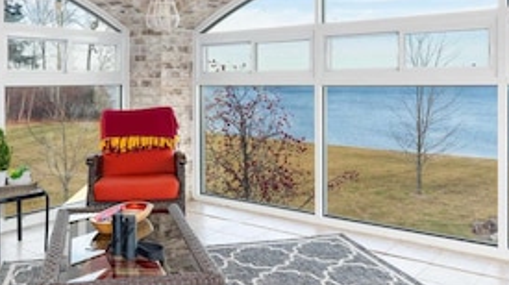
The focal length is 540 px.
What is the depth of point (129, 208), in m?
2.953
